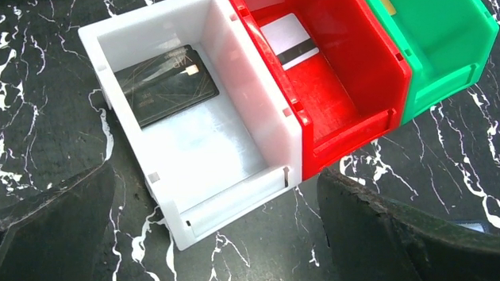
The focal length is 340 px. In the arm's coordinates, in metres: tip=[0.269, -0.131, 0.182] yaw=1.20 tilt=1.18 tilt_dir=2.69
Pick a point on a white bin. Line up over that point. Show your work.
White bin: at (218, 155)
Spot straight below the gripper: (178, 203)
Offset right in the image ≈ 0.036 m
Offset up in the image ≈ 0.046 m
Image right, in the arm's axes = (cos(yaw), sin(yaw)) = (cos(1.20), sin(1.20)) = (0.362, 0.932)
Image up, in the arm's axes = (-sin(yaw), cos(yaw)) = (-0.932, 0.362)
Move = offset right × image right + offset up × image up = 0.036 × (0.362, 0.932) + 0.046 × (-0.932, 0.362) = (-0.030, 0.050) m
New position = tip + move = (0.269, -0.131) + (-0.030, 0.050) = (0.239, -0.081) m
Length of the move = √((-0.030)² + 0.050²) = 0.058 m
Already lined up (within 0.02 m)? 0.058 ≥ 0.02, so no
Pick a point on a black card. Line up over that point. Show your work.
Black card: at (167, 83)
Spot straight below the gripper: (178, 203)
Offset right in the image ≈ -0.016 m
Offset up in the image ≈ 0.112 m
Image right, in the arm's axes = (cos(yaw), sin(yaw)) = (cos(1.20), sin(1.20)) = (0.362, 0.932)
Image up, in the arm's axes = (-sin(yaw), cos(yaw)) = (-0.932, 0.362)
Move = offset right × image right + offset up × image up = -0.016 × (0.362, 0.932) + 0.112 × (-0.932, 0.362) = (-0.110, 0.026) m
New position = tip + move = (0.269, -0.131) + (-0.110, 0.026) = (0.159, -0.105) m
Length of the move = √((-0.110)² + 0.026²) = 0.113 m
Already lined up (within 0.02 m)? 0.113 ≥ 0.02, so no
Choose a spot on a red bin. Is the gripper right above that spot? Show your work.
Red bin: at (337, 66)
Spot straight below the gripper: (178, 203)
Offset right in the image ≈ 0.162 m
Offset up in the image ≈ 0.146 m
Image right, in the arm's axes = (cos(yaw), sin(yaw)) = (cos(1.20), sin(1.20)) = (0.362, 0.932)
Image up, in the arm's axes = (-sin(yaw), cos(yaw)) = (-0.932, 0.362)
Move = offset right × image right + offset up × image up = 0.162 × (0.362, 0.932) + 0.146 × (-0.932, 0.362) = (-0.077, 0.204) m
New position = tip + move = (0.269, -0.131) + (-0.077, 0.204) = (0.192, 0.073) m
Length of the move = √((-0.077)² + 0.204²) = 0.218 m
Lined up (within 0.02 m)? 0.218 ≥ 0.02, so no
